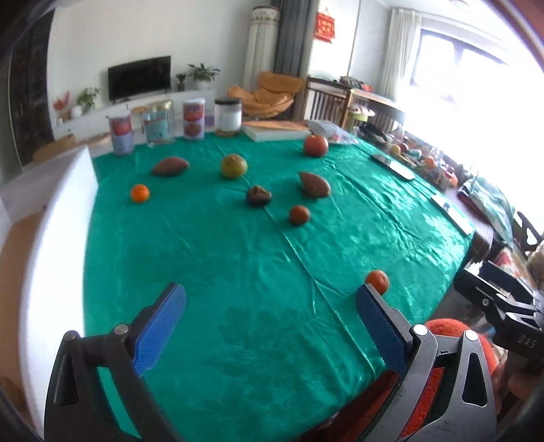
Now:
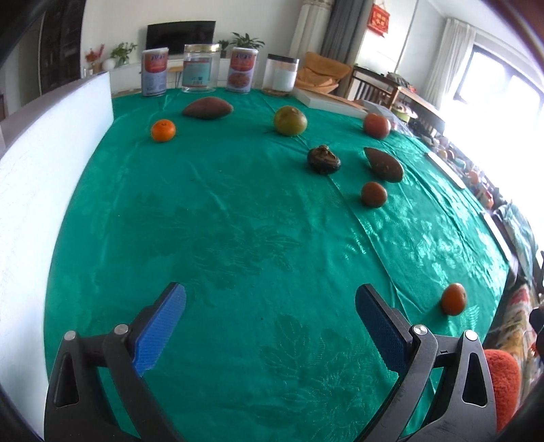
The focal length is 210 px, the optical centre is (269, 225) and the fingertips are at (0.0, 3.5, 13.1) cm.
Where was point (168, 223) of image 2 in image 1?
[156, 262]
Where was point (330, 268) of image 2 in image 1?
[261, 275]
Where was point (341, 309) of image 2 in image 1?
[270, 299]
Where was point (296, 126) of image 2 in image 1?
[238, 170]
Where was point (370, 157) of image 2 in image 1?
[303, 181]
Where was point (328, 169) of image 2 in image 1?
[262, 203]
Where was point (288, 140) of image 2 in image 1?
[234, 182]
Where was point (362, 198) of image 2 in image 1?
[290, 220]
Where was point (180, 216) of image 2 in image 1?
[163, 256]
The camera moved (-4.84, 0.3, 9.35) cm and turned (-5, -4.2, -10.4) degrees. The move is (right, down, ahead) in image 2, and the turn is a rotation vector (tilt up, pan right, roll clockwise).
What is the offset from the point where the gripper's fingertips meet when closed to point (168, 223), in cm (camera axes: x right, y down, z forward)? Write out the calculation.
Same point in image 1: (156, 262)
Lens distortion: too large to triangulate
Estimated depth ≈ 15.7 cm
Right of the camera ≈ -8.3 cm
Down from the camera ≈ -0.1 cm
From the fingertips = (right, down, depth) − fingertips = (-8.3, -0.1, 15.7) − (0.0, 3.5, 13.1) = (-8.3, -3.6, 2.6) cm
Between the fingers? no
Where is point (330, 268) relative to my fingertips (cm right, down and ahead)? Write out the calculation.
Same point in image 1: (261, 275)
Lens distortion: small
Without the rotation = (261, 275) rotated by (5, 4.2, 10.4) degrees = (269, 255)
Shift in x = 269 − 330 = -61 px
Pixels from centre = 269 − 269 = 0 px
Depth = (focal length × move right − pixels from centre × move ahead) / shift = (210 × (-4.84) − 0 × 9.35) / (-61) = (-1016.4 − 0) / (-61) = -1016.4 / (-61) = 16.7 cm
Right of the camera ≈ 5.0 cm
Down from the camera ≈ 3.6 cm
From the fingertips = (right, down, depth) − fingertips = (5.0, 3.6, 16.7) − (0.0, 3.5, 13.1) = (5.0, 0.1, 3.6) cm
Between the fingers? no
